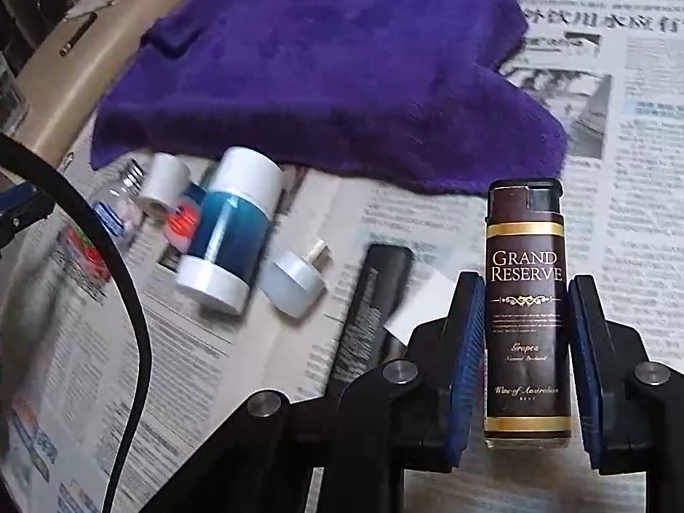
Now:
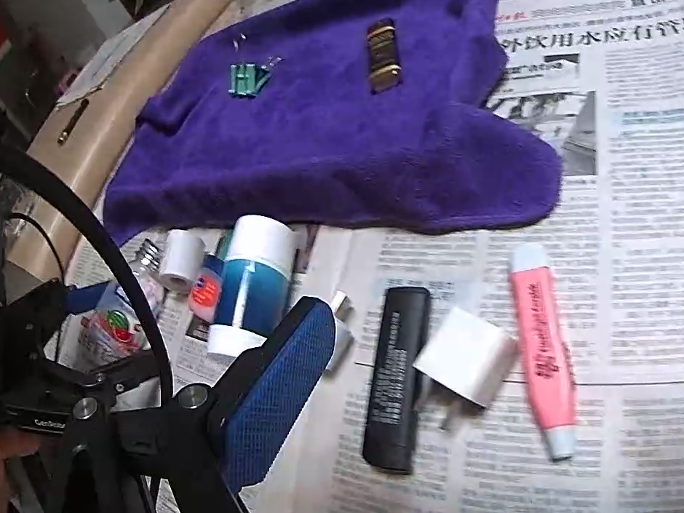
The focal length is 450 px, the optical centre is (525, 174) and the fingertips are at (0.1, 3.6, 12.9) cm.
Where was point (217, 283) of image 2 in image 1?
[197, 213]
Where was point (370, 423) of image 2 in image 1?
[332, 380]
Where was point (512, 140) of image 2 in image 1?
[520, 108]
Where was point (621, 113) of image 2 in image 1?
[636, 101]
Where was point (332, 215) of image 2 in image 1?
[323, 159]
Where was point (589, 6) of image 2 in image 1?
out of view
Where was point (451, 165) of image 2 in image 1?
[453, 125]
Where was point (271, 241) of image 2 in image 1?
[257, 177]
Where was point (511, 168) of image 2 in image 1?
[515, 137]
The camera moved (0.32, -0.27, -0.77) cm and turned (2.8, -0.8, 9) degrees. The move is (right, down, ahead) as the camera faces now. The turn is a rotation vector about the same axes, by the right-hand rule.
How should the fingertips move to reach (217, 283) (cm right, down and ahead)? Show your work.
Match in image 1: (197, 213)
Lens distortion: too large to triangulate
Depth by eye: about 19.7 cm
Right of the camera: about -16.7 cm
Down from the camera: about 5.9 cm
Offset = (right, down, depth) - fingertips = (-16.7, 5.9, 19.7) - (0.1, 3.6, 12.9) = (-16.8, 2.3, 6.8) cm
Would the fingertips close on that exact spot? no
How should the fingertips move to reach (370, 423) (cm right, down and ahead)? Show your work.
Match in image 1: (332, 380)
Lens distortion: too large to triangulate
Depth by eye: about 15.0 cm
Right of the camera: about -6.1 cm
Down from the camera: about 9.8 cm
Offset = (right, down, depth) - fingertips = (-6.1, 9.8, 15.0) - (0.1, 3.6, 12.9) = (-6.2, 6.2, 2.1) cm
Would the fingertips close on that exact spot? no
